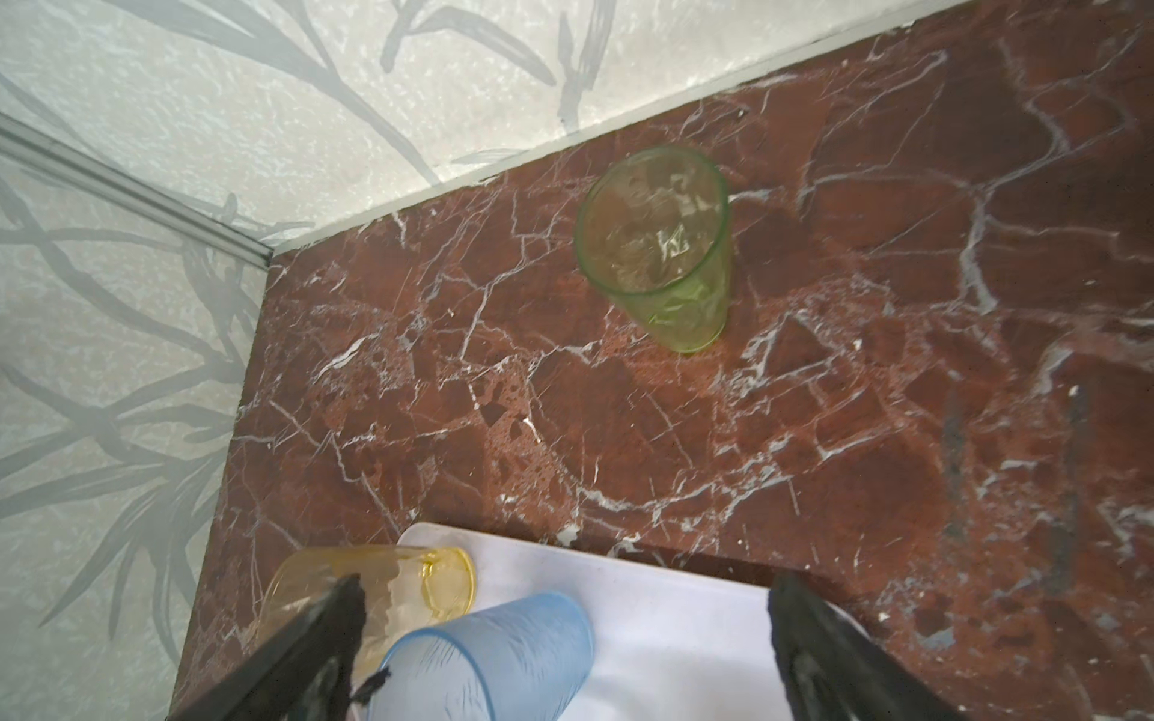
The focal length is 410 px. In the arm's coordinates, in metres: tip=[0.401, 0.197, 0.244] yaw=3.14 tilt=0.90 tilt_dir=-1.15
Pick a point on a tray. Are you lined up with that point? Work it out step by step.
Tray: at (683, 664)
Spot straight below the gripper: (706, 538)
Offset right in the picture: about -0.024 m
Offset up in the picture: about -0.074 m
Picture right, in the arm's axes = (cos(yaw), sin(yaw)) = (cos(3.14), sin(3.14)) = (-1.000, 0.002)
Picture up, in the arm's axes = (-sin(yaw), cos(yaw)) = (-0.002, -1.000)
Move = offset right * picture right + offset up * picture up = -0.024 * (-1.000, 0.002) + (-0.074) * (-0.002, -1.000) = (0.024, 0.074) m
Goal = tip + move = (0.401, 0.197) + (0.024, 0.074) = (0.425, 0.271) m
Length of the move = sqrt(0.024^2 + 0.074^2) = 0.078 m
Lined up (within 0.02 m)? 0.078 >= 0.02, so no
